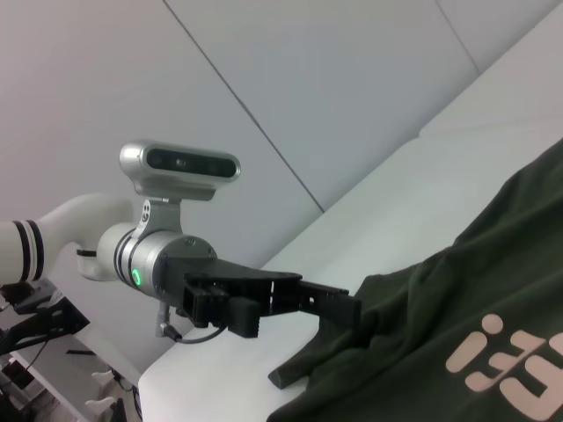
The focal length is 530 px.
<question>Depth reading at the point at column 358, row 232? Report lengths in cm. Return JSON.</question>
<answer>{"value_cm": 71.0}</answer>
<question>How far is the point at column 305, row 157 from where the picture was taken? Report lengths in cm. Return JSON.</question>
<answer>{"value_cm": 93.3}</answer>
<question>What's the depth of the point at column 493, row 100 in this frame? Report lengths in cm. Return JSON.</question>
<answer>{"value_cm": 79.0}</answer>
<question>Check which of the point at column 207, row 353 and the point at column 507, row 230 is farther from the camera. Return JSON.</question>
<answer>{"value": "point at column 207, row 353"}</answer>
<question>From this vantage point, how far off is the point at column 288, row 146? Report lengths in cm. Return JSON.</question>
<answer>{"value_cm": 92.4}</answer>
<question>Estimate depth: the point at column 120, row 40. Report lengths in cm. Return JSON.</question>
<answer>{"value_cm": 85.1}</answer>
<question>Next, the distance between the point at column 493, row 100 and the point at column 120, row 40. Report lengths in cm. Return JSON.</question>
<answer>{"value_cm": 58.0}</answer>
